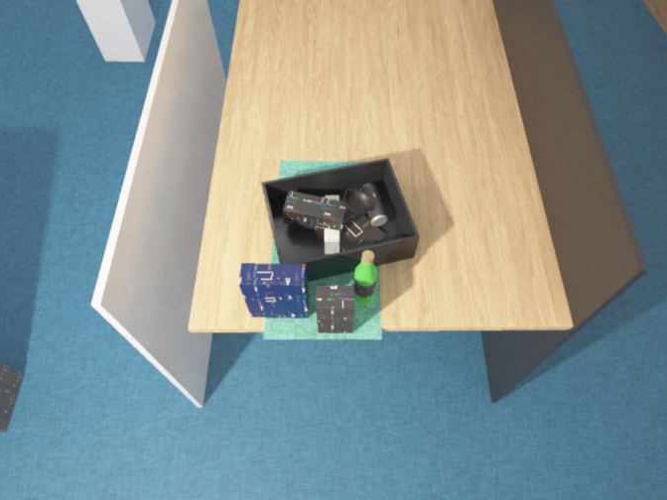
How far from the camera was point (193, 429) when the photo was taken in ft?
6.997

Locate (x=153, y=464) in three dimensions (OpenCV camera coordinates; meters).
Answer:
(-0.720, 0.862, 2.066)

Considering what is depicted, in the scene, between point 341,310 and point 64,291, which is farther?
point 64,291

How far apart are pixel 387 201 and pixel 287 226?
0.333 meters

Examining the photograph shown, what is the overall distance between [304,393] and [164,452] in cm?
60.4

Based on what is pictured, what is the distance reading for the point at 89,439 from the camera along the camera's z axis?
2118mm

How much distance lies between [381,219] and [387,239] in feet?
0.219

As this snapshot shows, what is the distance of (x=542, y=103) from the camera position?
5.324 feet

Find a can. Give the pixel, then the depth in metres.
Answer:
(376,206), 1.534 metres

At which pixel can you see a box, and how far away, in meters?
(275, 290), 1.268 meters

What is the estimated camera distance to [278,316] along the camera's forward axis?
1419 mm

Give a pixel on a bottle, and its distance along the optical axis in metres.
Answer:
(365,279), 1.318 metres

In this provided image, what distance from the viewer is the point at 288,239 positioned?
5.091 ft

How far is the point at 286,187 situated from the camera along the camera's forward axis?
1554mm

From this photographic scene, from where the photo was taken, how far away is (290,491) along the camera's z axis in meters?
2.007

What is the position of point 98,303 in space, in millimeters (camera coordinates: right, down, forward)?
(-563, 127, 1248)

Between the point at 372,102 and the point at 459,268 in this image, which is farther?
the point at 372,102

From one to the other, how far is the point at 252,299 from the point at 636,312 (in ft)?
6.568

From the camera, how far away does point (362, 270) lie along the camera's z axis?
1.303 meters

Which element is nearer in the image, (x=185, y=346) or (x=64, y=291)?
(x=185, y=346)
